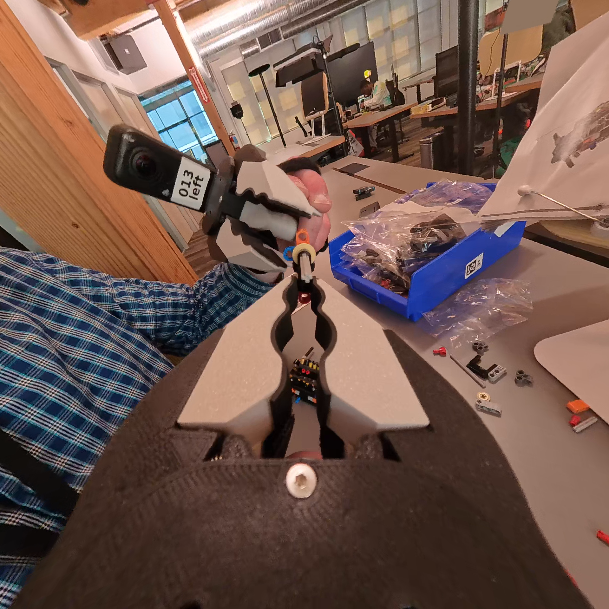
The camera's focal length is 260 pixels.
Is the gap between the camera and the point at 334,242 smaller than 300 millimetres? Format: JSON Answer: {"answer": false}
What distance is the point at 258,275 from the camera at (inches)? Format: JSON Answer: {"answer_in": 13.6}
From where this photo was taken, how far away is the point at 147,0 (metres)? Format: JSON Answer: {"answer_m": 3.377}
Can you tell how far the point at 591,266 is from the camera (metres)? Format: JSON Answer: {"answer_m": 0.376}
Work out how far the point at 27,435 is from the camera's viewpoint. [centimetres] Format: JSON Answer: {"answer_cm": 20.1}
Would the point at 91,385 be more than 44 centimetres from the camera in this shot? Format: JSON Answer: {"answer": false}
